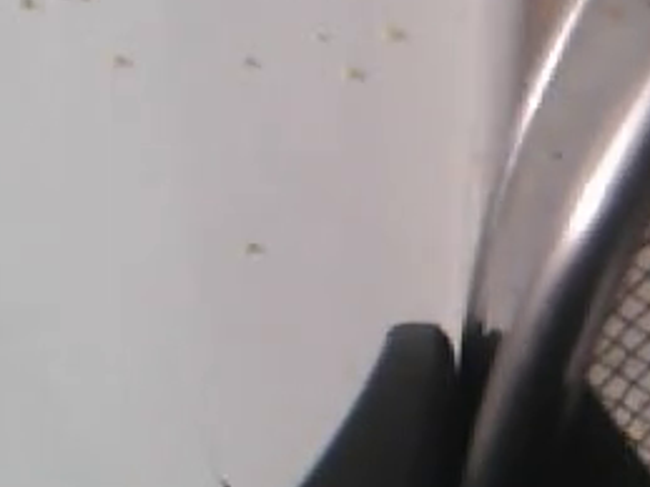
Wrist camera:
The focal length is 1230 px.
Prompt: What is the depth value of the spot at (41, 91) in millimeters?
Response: 175 millimetres

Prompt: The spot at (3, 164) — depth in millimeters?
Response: 180 millimetres

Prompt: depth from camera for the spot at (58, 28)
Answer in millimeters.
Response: 171 millimetres

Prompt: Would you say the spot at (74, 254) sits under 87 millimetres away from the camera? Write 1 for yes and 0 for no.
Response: 0

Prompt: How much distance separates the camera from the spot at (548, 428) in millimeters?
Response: 93 millimetres

